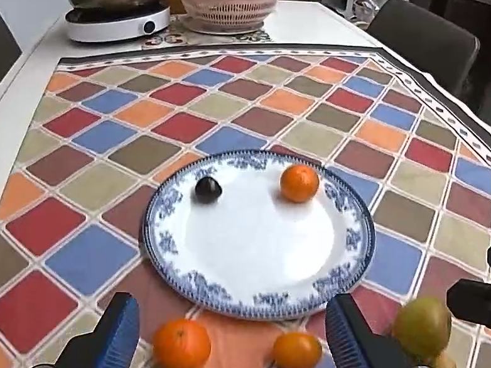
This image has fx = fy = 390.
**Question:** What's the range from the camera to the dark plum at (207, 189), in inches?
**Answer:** 15.0

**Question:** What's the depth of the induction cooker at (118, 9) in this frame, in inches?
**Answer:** 28.6

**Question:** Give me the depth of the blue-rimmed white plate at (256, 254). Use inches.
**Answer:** 13.5

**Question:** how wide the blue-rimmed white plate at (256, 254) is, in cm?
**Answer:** 21.5

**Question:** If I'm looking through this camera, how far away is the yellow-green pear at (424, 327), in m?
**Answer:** 0.245

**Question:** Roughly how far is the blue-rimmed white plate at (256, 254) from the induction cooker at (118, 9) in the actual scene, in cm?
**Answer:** 65.5

